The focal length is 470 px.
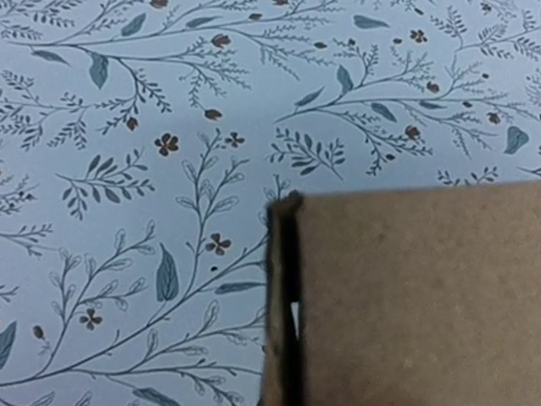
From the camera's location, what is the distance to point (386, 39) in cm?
37.5

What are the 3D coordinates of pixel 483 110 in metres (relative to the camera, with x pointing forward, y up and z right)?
(0.347, 0.072, 0.171)

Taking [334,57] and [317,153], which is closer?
[317,153]

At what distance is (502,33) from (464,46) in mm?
58

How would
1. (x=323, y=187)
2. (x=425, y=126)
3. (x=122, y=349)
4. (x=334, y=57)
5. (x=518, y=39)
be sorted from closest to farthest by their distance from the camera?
(x=122, y=349)
(x=323, y=187)
(x=425, y=126)
(x=334, y=57)
(x=518, y=39)

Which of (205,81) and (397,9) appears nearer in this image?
(205,81)

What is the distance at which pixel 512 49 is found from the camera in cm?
38.8

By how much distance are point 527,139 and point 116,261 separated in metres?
0.316

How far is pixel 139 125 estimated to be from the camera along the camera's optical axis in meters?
0.315

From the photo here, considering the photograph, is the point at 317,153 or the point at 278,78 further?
the point at 278,78

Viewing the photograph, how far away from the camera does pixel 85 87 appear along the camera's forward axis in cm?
32.6

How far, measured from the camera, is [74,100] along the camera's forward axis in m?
0.321

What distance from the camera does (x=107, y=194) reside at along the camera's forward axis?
0.289 metres

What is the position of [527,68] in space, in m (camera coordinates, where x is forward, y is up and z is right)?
(0.376, 0.120, 0.237)

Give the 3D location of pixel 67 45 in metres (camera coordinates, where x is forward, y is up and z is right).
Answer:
(0.346, 0.124, -0.168)

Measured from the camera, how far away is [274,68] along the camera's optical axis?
1.142 feet

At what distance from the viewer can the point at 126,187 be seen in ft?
0.959

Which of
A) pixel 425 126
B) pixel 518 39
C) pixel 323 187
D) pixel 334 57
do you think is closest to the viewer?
pixel 323 187

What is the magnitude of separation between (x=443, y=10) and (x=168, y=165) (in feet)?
0.980

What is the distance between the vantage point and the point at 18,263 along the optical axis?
0.860ft

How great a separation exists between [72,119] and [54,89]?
0.117ft

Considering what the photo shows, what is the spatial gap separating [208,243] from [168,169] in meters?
0.058
